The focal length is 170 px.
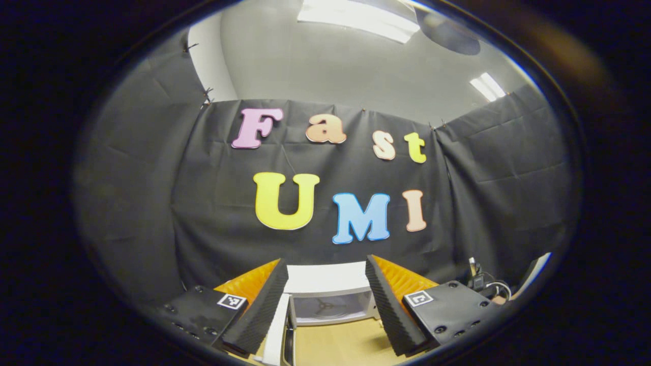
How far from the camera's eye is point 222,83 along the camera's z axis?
1.588 meters

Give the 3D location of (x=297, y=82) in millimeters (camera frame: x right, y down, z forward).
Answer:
(-433, -1861, 2058)

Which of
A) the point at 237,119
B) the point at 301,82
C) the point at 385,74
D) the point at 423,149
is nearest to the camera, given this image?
the point at 237,119

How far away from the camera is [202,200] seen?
0.681 meters

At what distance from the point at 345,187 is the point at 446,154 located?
1.007 m

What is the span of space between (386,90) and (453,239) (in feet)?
8.274

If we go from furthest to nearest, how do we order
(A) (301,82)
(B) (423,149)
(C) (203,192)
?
(A) (301,82), (B) (423,149), (C) (203,192)

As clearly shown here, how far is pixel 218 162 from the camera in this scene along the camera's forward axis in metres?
0.779

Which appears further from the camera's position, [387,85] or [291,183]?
[387,85]

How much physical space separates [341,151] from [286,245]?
0.698m

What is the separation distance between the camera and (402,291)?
0.080 m

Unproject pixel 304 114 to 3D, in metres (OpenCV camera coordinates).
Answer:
(-0.146, -0.566, 1.035)

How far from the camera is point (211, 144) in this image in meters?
0.800

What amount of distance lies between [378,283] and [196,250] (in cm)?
92.6

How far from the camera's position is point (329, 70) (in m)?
1.821

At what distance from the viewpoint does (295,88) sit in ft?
7.181

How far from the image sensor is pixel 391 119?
3.929 ft

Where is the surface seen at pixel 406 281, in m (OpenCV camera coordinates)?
(0.062, 0.084, 0.092)

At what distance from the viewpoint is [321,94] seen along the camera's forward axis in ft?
7.603

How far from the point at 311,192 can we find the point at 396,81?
2434mm

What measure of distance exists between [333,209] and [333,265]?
33.9 cm

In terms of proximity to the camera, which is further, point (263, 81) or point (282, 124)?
point (263, 81)

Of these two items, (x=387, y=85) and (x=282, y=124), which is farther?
(x=387, y=85)
